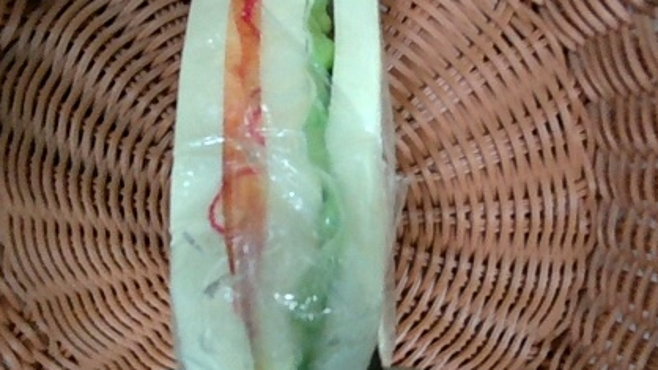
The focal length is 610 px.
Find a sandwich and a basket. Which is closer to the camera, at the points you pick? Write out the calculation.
Sandwich: pixel (287, 216), depth: about 12.5 cm
Basket: pixel (613, 155), depth: about 19.7 cm
Compare the depths: 12.5 < 19.7
Closer: sandwich
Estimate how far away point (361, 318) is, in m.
0.125
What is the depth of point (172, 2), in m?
0.199
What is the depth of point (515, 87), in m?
0.197
